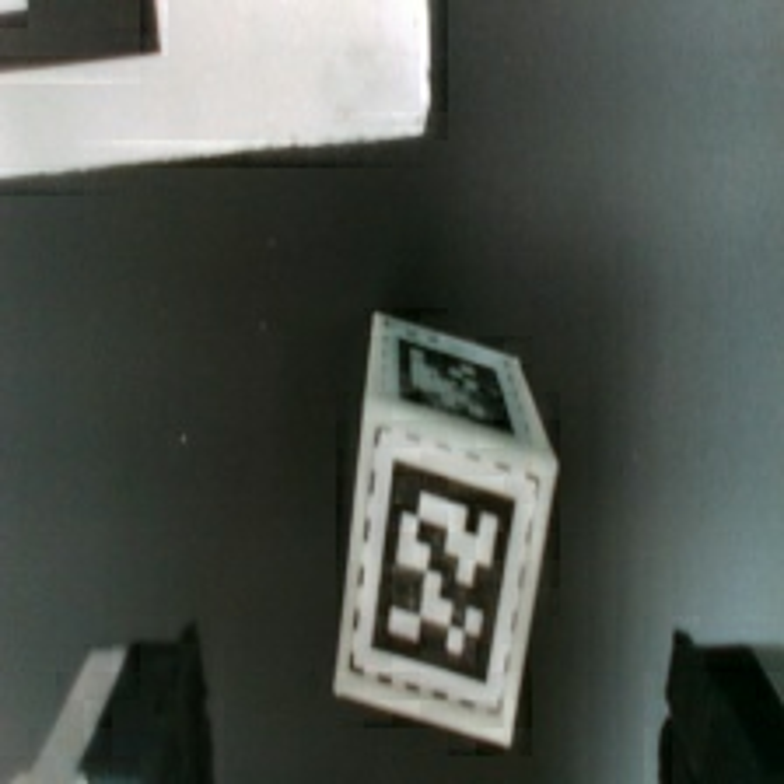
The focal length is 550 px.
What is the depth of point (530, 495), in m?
0.087
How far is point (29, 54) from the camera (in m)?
0.103
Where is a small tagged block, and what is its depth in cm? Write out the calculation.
Position in the image: (456, 470)
Edge pixels: (354, 520), (541, 542)
Size in pixels = sqrt((541 - 354)^2 + (542 - 520)^2) = 188 px
True size ≈ 3.0 cm
Depth = focal length * true size / size in pixels = 550 * 3.0 / 188 = 8.8 cm
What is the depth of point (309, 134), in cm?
10.6
